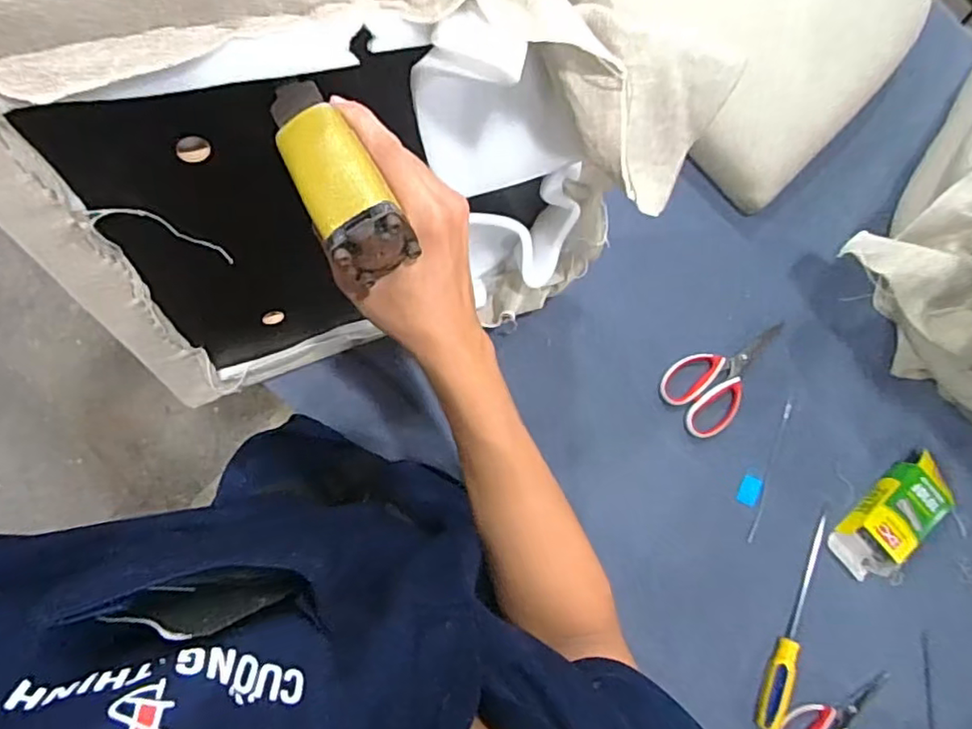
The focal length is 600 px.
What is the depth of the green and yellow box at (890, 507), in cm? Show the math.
Edges: (938, 467), (844, 568)
True size: about 17.9 cm
Size in pixels = sqrt((938 - 844)^2 + (568 - 467)^2) = 138 px
Distance = focal length * true size / size in pixels = 600 * 17.9 / 138 = 77.8 cm
